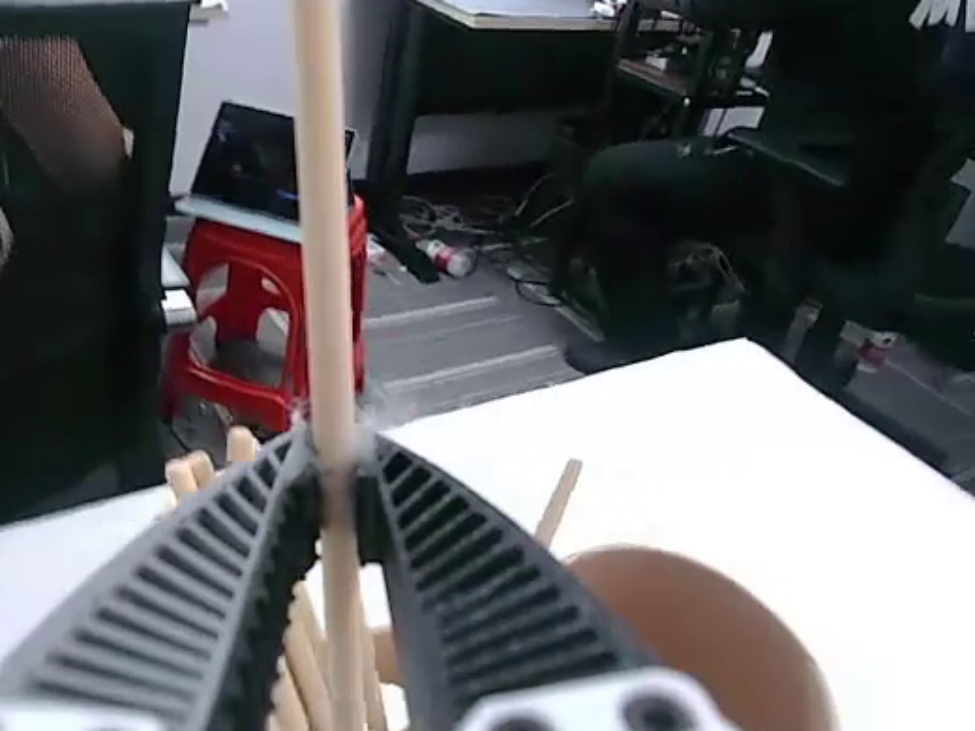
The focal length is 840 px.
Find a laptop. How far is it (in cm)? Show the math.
Location: (244, 188)
Endpoints: (237, 228), (266, 112)
Span in the image = √((266 - 237)² + (228 - 112)²) = 120 px
True span ≈ 20.4 cm
Distance = focal length × true span / span in the image = 840 × 20.4 / 120 = 142.8 cm
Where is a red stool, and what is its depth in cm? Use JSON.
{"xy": [276, 267], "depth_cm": 140.4}
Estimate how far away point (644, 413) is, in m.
0.588
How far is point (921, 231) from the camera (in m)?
1.451
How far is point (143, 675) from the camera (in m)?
0.082
